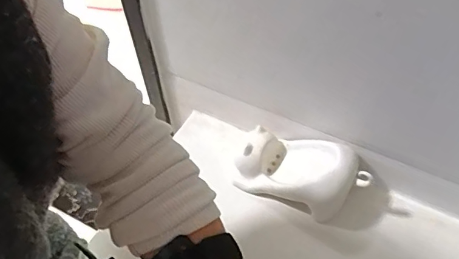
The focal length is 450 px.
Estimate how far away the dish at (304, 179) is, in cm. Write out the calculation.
Opposite edges: (244, 146), (350, 191)
Physical span: about 13.3 cm
Span in pixels = sqrt((350 - 244)^2 + (191 - 146)^2) = 115 px
Depth = focal length * physical span / span in pixels = 450 * 13.3 / 115 = 52.0 cm
